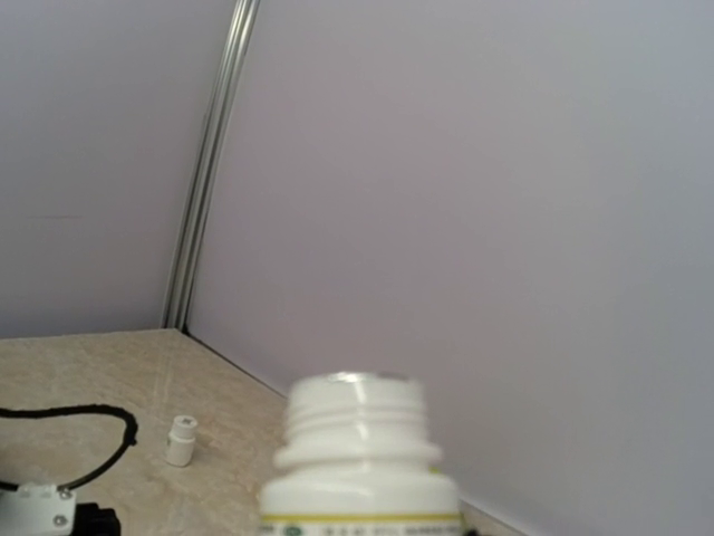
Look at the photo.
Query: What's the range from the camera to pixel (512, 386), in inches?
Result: 26.3 inches
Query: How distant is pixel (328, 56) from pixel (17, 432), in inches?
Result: 26.5 inches
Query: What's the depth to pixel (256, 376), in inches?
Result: 36.6 inches
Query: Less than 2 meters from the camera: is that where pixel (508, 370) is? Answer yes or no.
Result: yes
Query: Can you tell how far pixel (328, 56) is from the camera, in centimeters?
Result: 85.1 centimeters
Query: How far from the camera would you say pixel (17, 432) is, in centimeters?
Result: 54.4 centimeters
